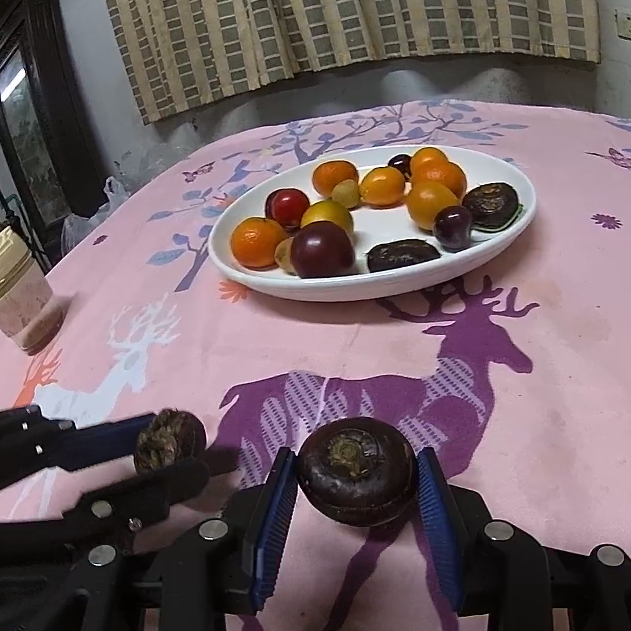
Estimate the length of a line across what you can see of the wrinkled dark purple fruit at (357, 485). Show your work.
Physical size ≈ 3.6 cm
Edge pixels: (357, 417), (357, 526)
Apparent size = 526 − 417 = 109 px
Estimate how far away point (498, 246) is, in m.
0.202
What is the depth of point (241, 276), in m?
0.218
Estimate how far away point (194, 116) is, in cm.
106.0
